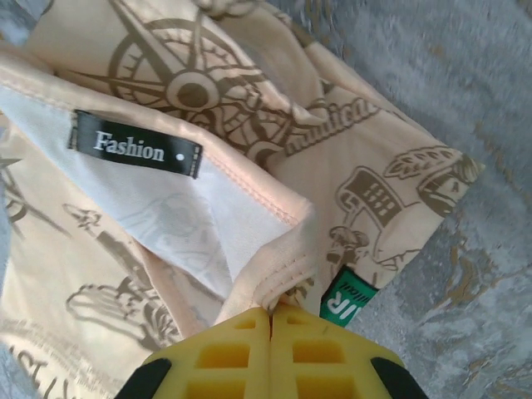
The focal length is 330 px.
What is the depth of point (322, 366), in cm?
6.0
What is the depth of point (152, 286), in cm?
15.2
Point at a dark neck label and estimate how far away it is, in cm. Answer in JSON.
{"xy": [102, 139], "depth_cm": 12.2}
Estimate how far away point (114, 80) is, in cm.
13.6
